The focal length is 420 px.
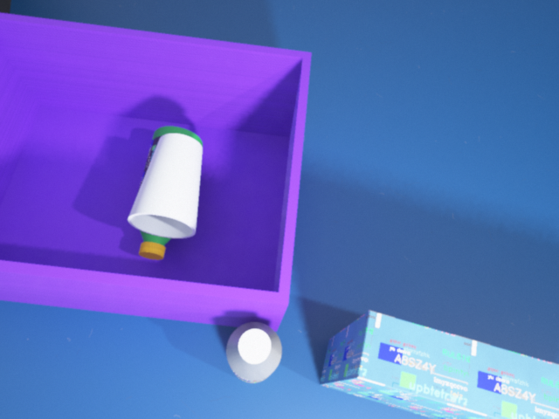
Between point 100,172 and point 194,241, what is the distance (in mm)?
174

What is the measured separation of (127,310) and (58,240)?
5.87 inches

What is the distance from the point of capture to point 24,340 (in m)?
0.507

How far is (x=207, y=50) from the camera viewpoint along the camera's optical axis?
50.1 cm

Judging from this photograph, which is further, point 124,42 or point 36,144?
point 36,144

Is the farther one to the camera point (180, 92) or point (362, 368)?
point (180, 92)

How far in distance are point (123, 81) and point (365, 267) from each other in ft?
1.356

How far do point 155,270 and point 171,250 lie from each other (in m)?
0.033

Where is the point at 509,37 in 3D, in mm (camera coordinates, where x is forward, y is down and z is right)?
(773, -315, 423)

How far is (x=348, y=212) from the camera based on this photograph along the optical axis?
606 mm

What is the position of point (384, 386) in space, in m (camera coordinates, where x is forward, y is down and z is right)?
(0.333, 0.140, 0.083)

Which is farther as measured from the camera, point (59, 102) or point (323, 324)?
point (59, 102)

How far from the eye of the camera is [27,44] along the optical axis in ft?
1.711

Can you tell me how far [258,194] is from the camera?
60.5 cm

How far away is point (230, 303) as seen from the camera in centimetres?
39.8

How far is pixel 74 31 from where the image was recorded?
0.495 meters

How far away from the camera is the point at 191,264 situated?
0.556 metres
